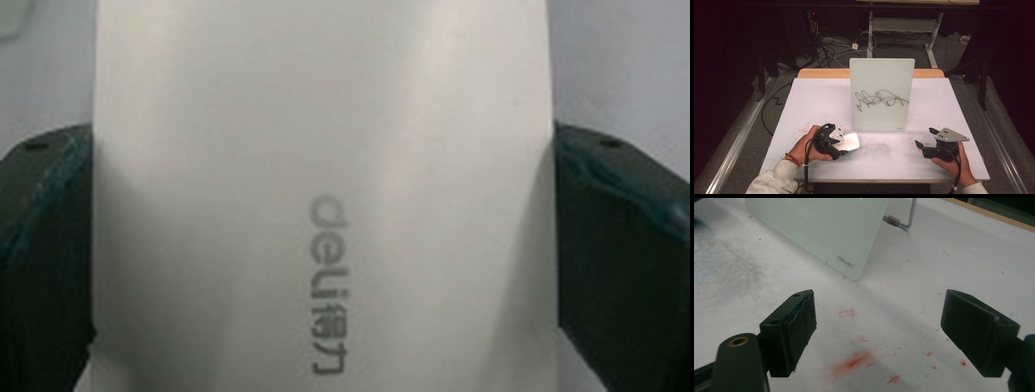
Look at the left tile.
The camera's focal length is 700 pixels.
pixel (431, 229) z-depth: 100 mm
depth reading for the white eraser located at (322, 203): 99 mm
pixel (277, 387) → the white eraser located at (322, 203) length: 27 mm
